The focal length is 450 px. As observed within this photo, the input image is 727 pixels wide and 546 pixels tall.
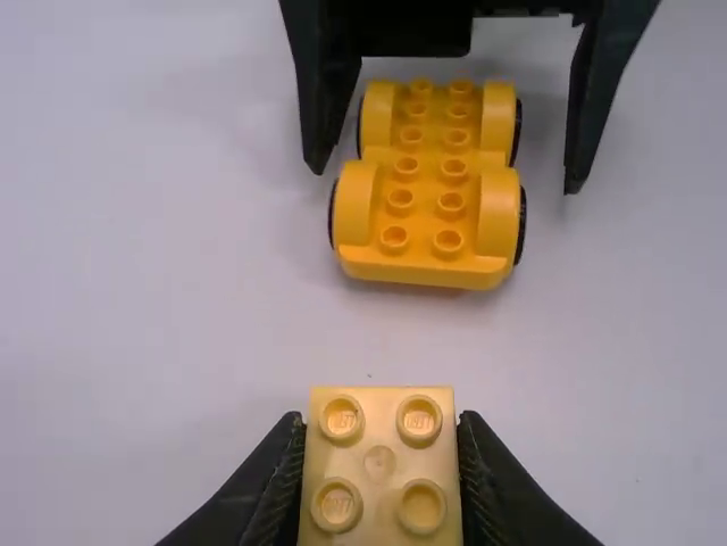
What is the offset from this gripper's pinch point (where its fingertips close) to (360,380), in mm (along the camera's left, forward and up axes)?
(4, 39, 3)

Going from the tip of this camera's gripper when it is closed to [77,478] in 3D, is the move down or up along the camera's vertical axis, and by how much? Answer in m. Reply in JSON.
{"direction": "down", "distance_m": 0.021}

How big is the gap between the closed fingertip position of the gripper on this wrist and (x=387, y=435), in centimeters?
0.4

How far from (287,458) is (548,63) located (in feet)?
0.760

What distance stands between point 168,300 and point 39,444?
55 millimetres

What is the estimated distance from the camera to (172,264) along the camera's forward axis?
0.541 ft

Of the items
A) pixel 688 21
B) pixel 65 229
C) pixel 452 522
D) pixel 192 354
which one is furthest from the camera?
pixel 688 21

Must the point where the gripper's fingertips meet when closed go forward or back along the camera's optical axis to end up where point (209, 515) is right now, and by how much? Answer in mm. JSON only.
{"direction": "back", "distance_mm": 39}

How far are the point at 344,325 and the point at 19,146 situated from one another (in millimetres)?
196

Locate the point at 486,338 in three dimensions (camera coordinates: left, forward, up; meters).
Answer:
(-0.035, 0.139, -0.019)

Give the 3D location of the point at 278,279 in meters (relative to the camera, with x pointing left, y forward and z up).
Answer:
(0.034, 0.157, -0.001)

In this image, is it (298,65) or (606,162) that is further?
(606,162)

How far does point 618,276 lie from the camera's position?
0.149 metres

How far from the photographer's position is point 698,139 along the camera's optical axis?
0.612 feet

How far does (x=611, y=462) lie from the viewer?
0.116 metres

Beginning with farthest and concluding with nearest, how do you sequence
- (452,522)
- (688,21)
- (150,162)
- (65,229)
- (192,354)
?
(688,21)
(150,162)
(65,229)
(192,354)
(452,522)

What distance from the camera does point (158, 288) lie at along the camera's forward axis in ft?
0.521

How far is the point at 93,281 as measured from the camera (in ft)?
0.534

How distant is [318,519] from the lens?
3.23 inches

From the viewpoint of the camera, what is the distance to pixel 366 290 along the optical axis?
0.152m

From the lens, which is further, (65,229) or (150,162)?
(150,162)

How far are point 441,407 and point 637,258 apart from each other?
4.05 inches

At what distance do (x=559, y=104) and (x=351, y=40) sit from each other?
0.100m

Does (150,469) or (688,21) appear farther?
(688,21)

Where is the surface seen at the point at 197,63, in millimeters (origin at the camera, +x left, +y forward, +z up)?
(100, 250, 122)

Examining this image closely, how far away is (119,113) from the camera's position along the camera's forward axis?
227mm

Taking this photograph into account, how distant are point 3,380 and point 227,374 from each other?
0.074 metres
